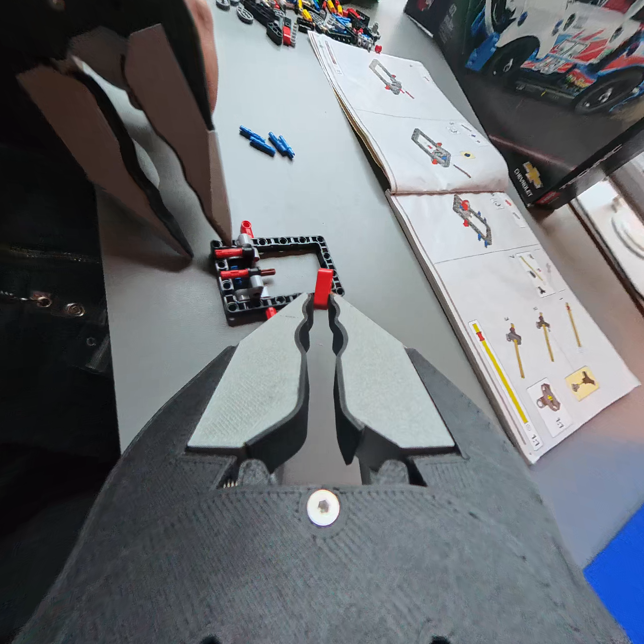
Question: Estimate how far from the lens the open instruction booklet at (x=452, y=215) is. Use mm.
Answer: About 293 mm

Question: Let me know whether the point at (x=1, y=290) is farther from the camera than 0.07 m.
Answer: Yep

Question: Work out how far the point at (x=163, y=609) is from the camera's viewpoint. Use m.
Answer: About 0.039 m

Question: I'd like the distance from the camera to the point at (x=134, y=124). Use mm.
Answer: About 212 mm

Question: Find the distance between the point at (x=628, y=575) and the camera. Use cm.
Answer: About 17.5 cm

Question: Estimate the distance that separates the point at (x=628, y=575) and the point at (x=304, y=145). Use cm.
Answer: About 41.2 cm

